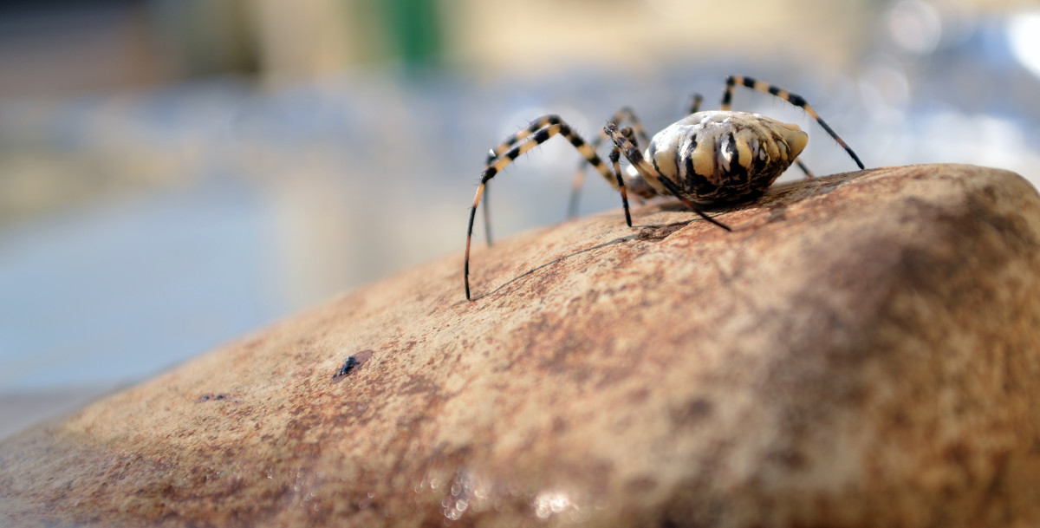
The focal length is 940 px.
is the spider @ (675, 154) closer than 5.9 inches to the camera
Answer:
Yes.
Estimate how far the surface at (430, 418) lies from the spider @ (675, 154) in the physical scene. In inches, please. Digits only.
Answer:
1.7
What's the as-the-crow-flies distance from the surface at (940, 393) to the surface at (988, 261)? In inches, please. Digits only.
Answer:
0.5
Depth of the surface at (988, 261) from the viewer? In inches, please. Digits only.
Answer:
3.1
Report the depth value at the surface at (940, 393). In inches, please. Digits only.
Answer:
2.9
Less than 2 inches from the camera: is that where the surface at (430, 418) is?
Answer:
No.
